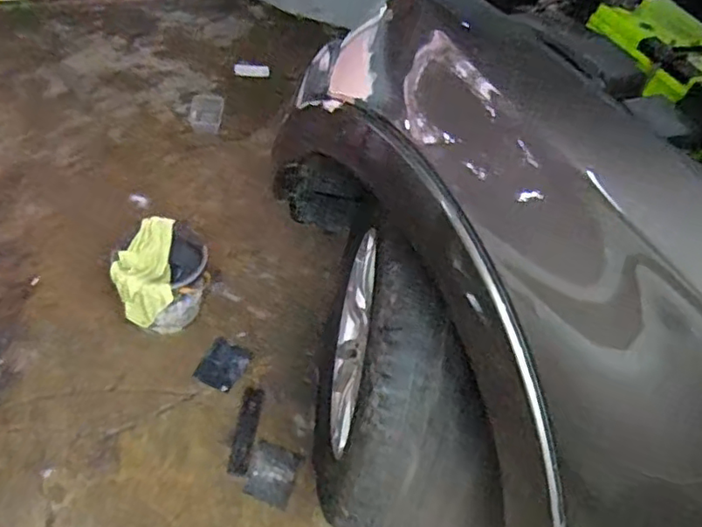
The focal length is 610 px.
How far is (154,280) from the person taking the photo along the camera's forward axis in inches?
61.47

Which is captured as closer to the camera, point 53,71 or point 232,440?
point 232,440

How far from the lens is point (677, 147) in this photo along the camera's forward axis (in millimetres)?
825

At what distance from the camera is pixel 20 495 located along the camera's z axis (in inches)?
54.56

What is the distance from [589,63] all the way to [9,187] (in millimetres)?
1873

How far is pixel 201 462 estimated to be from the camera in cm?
152.5

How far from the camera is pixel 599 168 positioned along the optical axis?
884 millimetres

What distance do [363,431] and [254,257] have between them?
1066mm

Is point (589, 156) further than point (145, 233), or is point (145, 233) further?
point (145, 233)

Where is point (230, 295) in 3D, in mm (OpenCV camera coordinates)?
(-389, 104, 1970)

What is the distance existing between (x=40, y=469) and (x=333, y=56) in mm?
1141

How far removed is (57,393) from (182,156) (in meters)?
1.029

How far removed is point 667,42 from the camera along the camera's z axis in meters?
0.902

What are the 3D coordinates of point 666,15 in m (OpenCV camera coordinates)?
(0.508, -0.399, 0.984)

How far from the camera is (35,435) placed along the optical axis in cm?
148.4

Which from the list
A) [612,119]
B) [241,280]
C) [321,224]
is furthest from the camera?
[241,280]

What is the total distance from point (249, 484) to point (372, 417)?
0.652 m

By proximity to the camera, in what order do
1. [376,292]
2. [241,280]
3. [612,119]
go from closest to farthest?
[612,119]
[376,292]
[241,280]

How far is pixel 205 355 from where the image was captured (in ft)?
5.491

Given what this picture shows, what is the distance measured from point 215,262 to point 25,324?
1.904 ft

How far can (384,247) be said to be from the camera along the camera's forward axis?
1.057m

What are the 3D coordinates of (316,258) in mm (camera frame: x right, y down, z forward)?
(-113, -17, 2004)

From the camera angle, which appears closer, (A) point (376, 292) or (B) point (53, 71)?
(A) point (376, 292)
